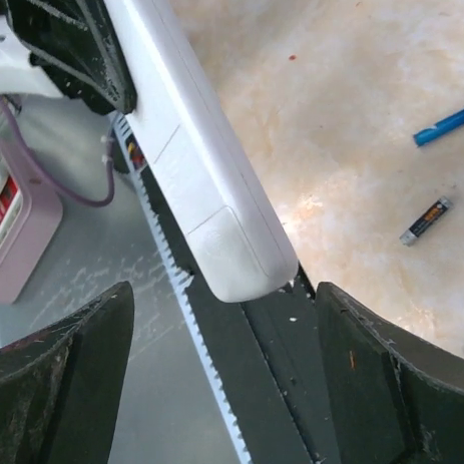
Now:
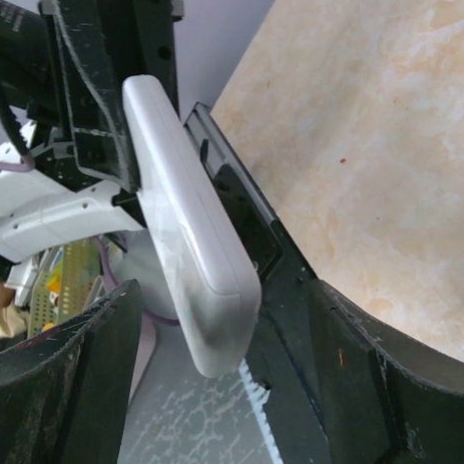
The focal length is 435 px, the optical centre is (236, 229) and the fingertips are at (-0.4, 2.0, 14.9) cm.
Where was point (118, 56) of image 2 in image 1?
out of view
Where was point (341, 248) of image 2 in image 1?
[279, 149]
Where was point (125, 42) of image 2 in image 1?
out of view
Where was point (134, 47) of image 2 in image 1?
out of view
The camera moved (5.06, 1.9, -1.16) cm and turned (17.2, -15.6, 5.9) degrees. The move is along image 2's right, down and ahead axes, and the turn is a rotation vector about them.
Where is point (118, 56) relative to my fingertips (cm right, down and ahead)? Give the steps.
Match in image 1: out of view, so can't triangulate
Depth by eye ≈ 24.0 cm
Right of the camera = (x − centre x) × depth / focal length = (118 − 236) × 24.0 / 435 = -6.5 cm
Down from the camera = (y − centre y) × depth / focal length = (56 − 229) × 24.0 / 435 = -9.5 cm
Offset = (right, down, depth) − fingertips = (-6.5, -9.5, 24.0) − (-0.4, 2.0, 14.9) = (-6.1, -11.5, 9.1) cm
Is that point where the fingertips would close? no
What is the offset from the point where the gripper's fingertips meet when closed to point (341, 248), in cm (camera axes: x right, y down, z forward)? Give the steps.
Match in image 1: (279, 149)
Lens distortion: small
Corrected for the turn = (279, 149) rotated by (-17.2, 15.6, -5.9) degrees = (402, 270)
Shift in x = 402 − 341 = 61 px
Pixels from centre = 402 − 236 = 166 px
Depth = (focal length × move right − pixels from centre × move ahead) / shift = (435 × 5.06 − 166 × (-1.16)) / 61 = (2201.1 − (-192.56)) / 61 = 2393.66 / 61 = 39.2 cm
Right of the camera = (x − centre x) × depth / focal length = (341 − 236) × 39.2 / 435 = 9.5 cm
Down from the camera = (y − centre y) × depth / focal length = (248 − 229) × 39.2 / 435 = 1.7 cm
Offset = (right, down, depth) − fingertips = (9.5, 1.7, 39.2) − (-0.4, 2.0, 14.9) = (9.9, -0.3, 24.3) cm
Is that point where the fingertips would close? no
